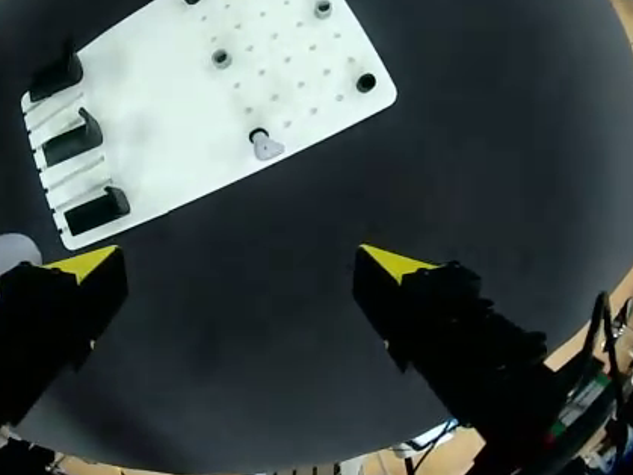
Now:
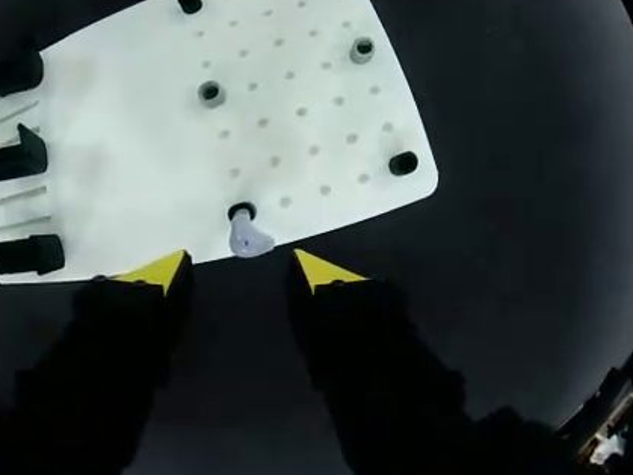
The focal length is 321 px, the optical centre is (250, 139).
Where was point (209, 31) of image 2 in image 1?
[210, 14]
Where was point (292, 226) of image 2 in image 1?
[294, 139]
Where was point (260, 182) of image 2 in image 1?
[267, 113]
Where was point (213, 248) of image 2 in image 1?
[243, 167]
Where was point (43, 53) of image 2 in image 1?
[79, 54]
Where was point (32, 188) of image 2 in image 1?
[91, 160]
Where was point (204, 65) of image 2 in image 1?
[212, 40]
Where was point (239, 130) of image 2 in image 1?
[246, 81]
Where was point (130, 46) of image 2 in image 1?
[152, 36]
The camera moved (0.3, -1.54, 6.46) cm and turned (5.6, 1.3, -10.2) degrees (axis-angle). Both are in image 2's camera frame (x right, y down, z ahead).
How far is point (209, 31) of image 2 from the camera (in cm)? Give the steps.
In image 1: (210, 14)
Lens distortion: too large to triangulate
Depth ~ 17.2 cm
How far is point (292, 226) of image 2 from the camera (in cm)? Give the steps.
In image 1: (294, 139)
Lens distortion: small
Corrected for the turn = (294, 139) rotated by (-5.6, -1.3, 10.2) degrees = (283, 177)
Parallax in y = 177 - 226 = -49 px
Pixels from centre = 177 - 139 = 38 px
Depth = (focal length * move down - pixels from centre * move ahead) / parallax = (321 * (-1.54) - 38 * 6.46) / (-49) = (-494.34 - 245.48) / (-49) = -739.82 / (-49) = 15.1 cm
